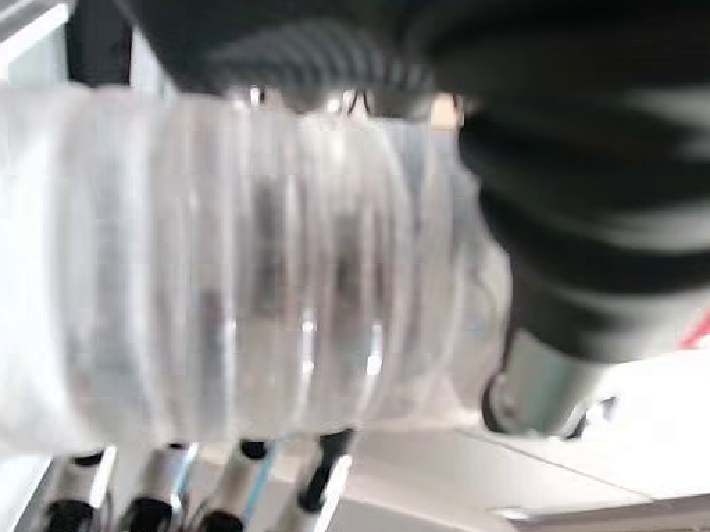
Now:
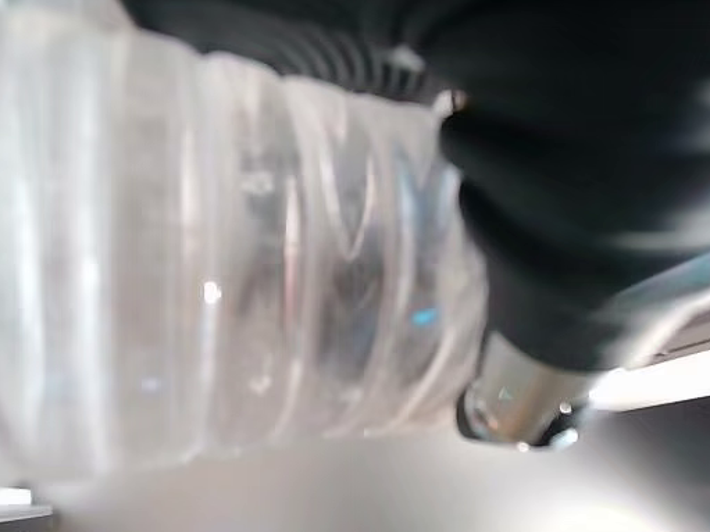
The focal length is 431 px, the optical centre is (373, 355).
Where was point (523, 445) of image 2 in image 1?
on the gripper
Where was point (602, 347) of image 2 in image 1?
on the gripper
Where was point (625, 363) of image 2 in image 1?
on the gripper
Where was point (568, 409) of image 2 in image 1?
on the gripper
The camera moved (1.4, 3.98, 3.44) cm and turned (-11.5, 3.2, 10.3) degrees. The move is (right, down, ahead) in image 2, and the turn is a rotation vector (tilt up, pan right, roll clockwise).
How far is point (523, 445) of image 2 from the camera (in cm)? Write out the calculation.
Same point in image 1: it moves with the camera, so can't triangulate
Estimated depth ≈ 11.0 cm
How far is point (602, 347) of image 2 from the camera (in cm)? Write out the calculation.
Same point in image 1: it moves with the camera, so can't triangulate
Estimated depth ≈ 7.1 cm
